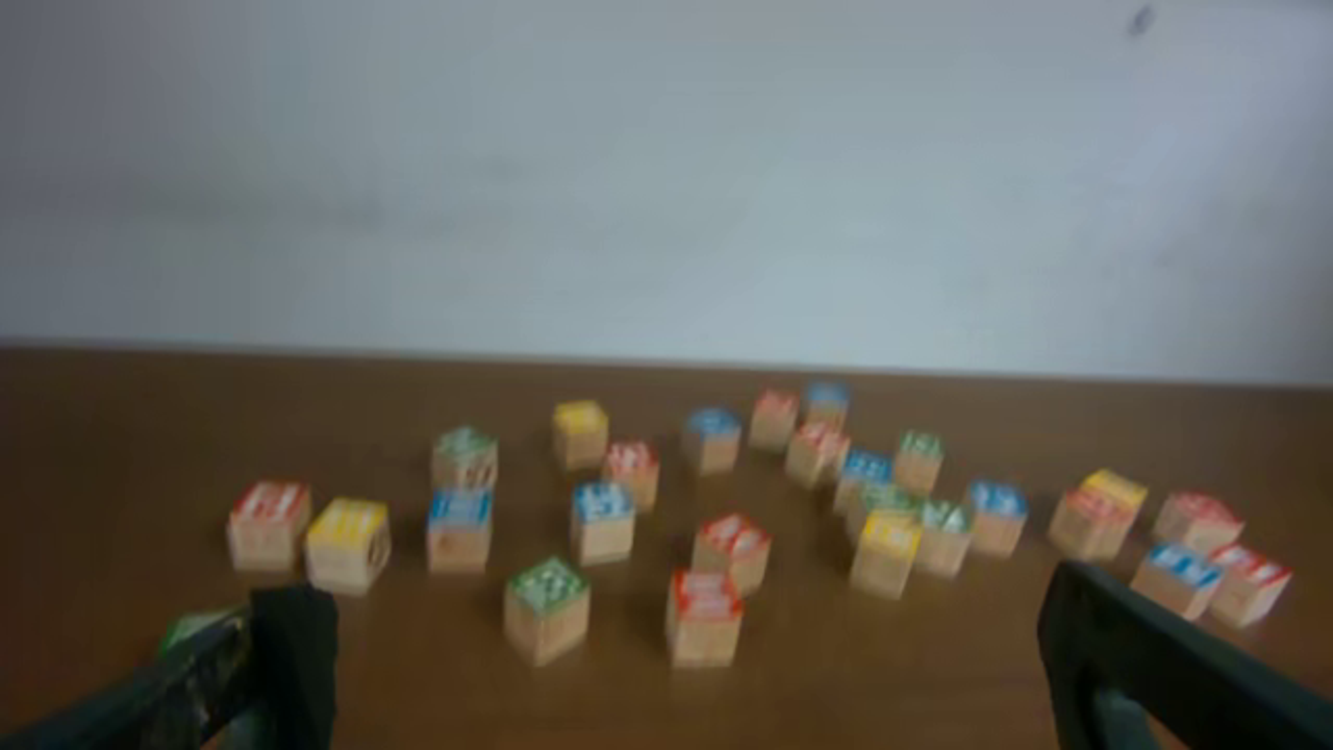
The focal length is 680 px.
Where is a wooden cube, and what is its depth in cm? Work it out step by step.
Pixel: (548, 592)
Opposite edges: (507, 632), (587, 588)
Span in the image = sqrt((587 - 507)**2 + (632 - 588)**2) = 91 px
Real span ~ 4.5 cm
Distance = focal length * real span / span in the image = 680 * 4.5 / 91 = 33.6 cm
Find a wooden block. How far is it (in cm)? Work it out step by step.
Pixel: (348, 544)
Opposite edges: (344, 591), (353, 500)
Span in the image = sqrt((353 - 344)**2 + (591 - 500)**2) = 91 px
Real span ~ 4.7 cm
Distance = focal length * real span / span in the image = 680 * 4.7 / 91 = 35.1 cm
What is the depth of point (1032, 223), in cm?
63.9
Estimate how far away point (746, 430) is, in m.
0.55
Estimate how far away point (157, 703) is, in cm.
6.3
